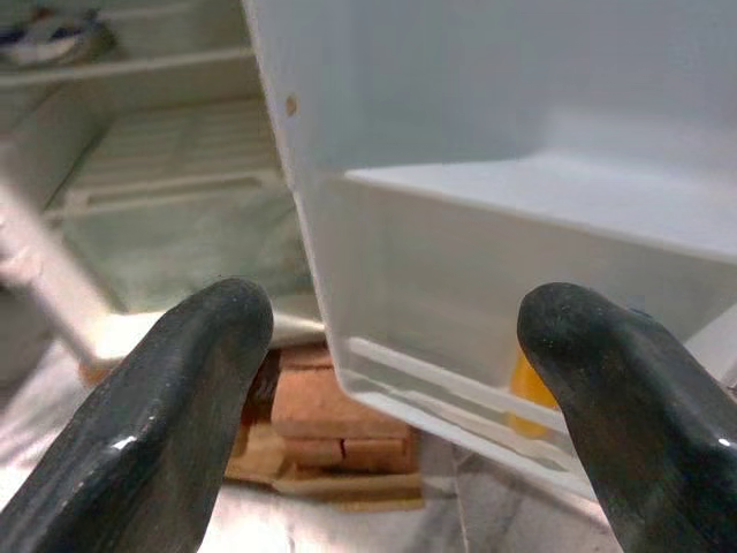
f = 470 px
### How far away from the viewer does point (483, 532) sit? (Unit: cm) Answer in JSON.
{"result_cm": 76.6}

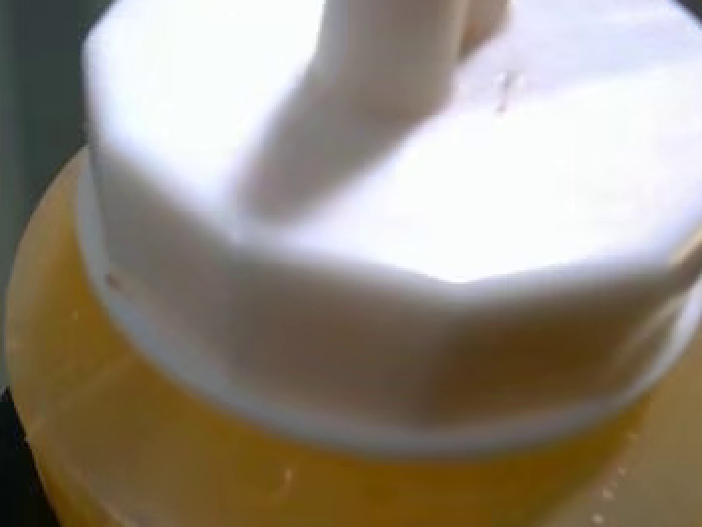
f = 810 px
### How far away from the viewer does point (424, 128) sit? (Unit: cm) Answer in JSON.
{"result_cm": 5.7}

